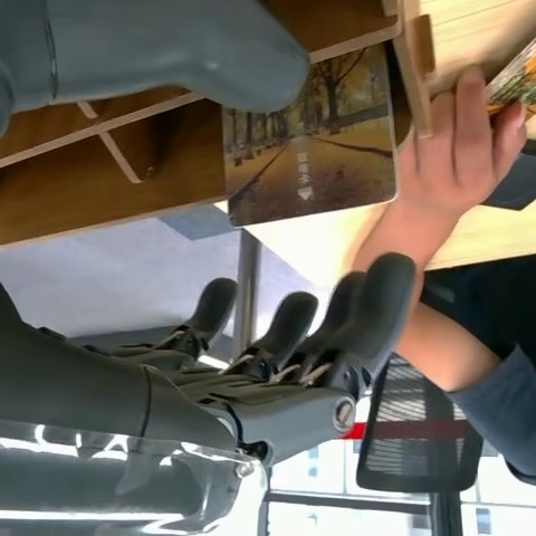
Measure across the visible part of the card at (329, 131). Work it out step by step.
Actual span ≈ 4.9 cm
Opposite edges: (225, 149), (392, 121)
Apparent span = sqrt((392 - 225)^2 + (149 - 121)^2) = 169 px
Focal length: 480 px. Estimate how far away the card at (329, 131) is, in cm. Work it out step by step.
Depth = focal length * actual span / apparent span = 480 * 4.9 / 169 = 13.9 cm
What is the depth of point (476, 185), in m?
0.26
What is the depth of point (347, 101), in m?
0.13
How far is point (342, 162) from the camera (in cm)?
12.7
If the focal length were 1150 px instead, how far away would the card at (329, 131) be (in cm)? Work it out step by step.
Depth = focal length * actual span / apparent span = 1150 * 4.9 / 169 = 33.3 cm
